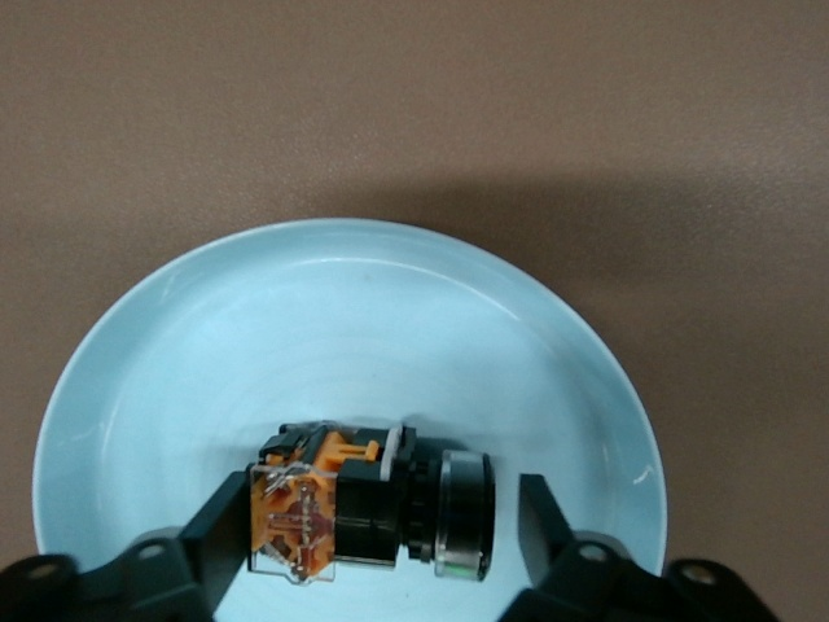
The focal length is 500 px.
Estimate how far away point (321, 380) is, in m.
0.151
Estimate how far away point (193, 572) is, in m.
0.112
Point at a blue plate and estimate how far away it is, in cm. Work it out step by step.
Location: (364, 323)
Edge pixels: (44, 420), (647, 420)
Size in the image = 647 - 44 = 603 px
Physical size ~ 16.8 cm
Depth = focal length * physical size / size in the image = 500 * 16.8 / 603 = 13.9 cm
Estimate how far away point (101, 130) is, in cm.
14.5
